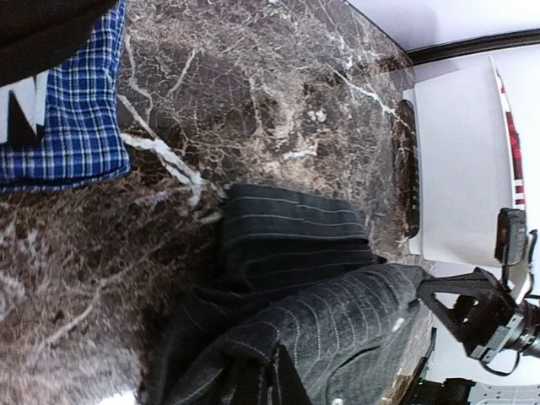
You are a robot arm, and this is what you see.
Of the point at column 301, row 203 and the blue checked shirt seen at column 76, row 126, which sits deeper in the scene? The point at column 301, row 203, by depth.
